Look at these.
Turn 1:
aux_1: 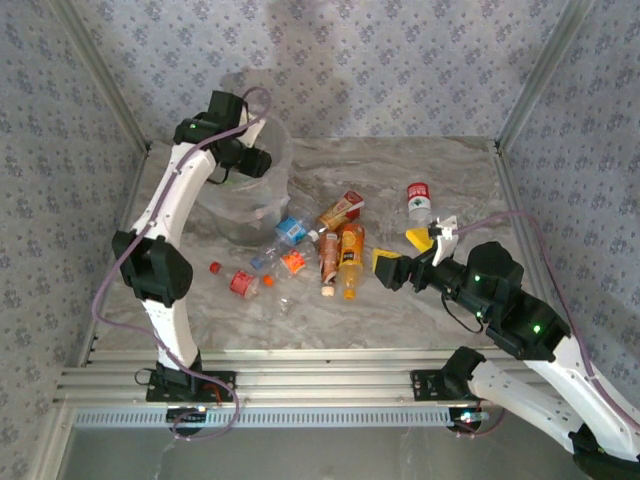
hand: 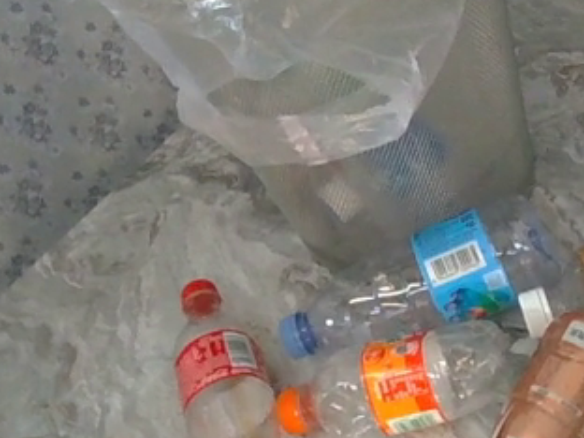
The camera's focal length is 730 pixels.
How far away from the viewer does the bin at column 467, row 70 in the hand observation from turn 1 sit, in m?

0.457 meters

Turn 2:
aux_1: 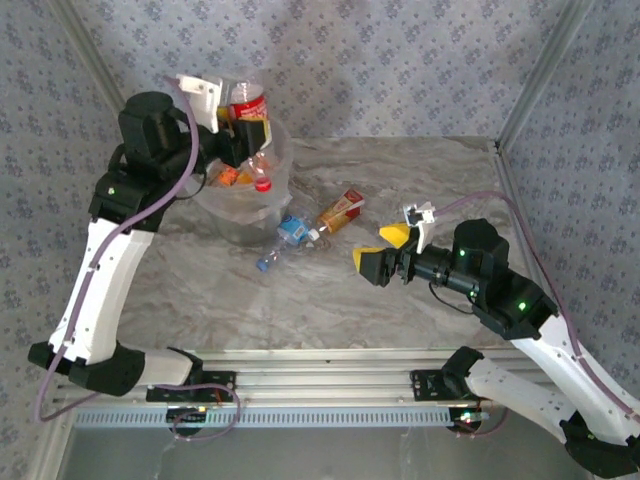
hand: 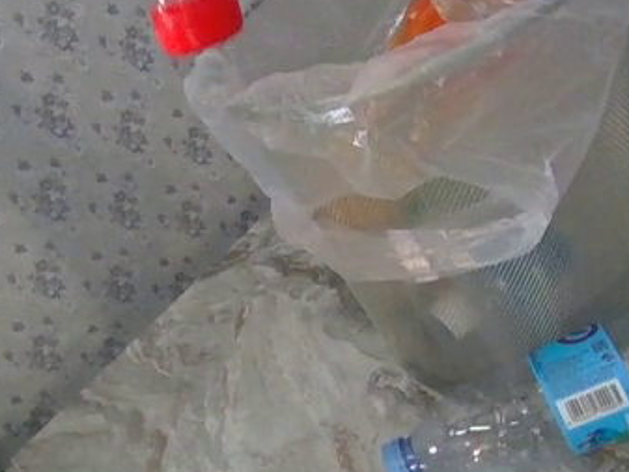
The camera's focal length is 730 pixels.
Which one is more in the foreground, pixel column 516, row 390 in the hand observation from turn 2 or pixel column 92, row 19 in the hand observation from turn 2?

pixel column 516, row 390 in the hand observation from turn 2

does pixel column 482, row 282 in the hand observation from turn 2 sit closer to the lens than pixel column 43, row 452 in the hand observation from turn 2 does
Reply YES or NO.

YES

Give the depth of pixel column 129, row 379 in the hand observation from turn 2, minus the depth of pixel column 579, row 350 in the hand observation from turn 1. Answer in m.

0.343 meters

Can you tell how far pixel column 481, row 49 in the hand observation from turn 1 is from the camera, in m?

0.461 meters

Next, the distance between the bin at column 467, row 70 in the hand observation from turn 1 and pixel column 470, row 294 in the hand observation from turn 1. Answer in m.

0.145 meters

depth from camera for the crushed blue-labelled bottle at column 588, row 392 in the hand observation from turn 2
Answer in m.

0.429 meters

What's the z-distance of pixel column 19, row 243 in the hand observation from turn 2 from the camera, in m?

0.750 meters

